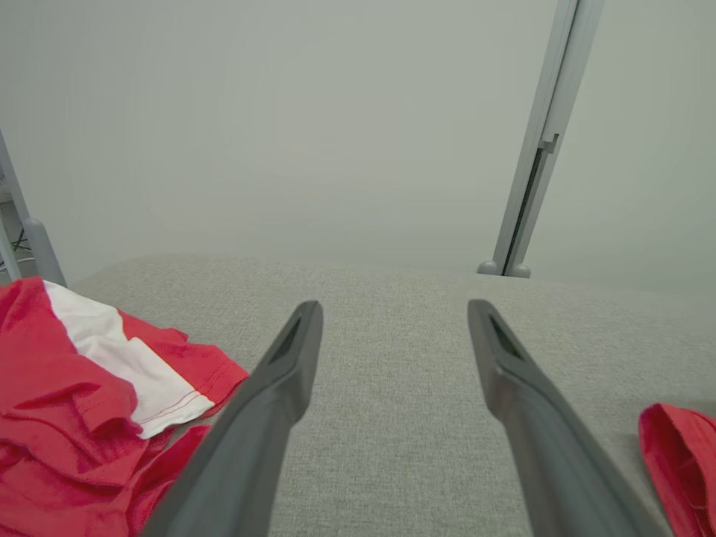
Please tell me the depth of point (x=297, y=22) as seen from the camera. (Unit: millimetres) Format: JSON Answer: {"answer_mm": 600}
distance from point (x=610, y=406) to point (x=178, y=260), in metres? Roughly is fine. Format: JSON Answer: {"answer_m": 0.45}
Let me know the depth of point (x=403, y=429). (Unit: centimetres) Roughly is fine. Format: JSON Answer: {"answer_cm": 22}
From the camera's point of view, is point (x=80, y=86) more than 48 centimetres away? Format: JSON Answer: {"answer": true}
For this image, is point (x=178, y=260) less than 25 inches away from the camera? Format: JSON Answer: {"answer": true}
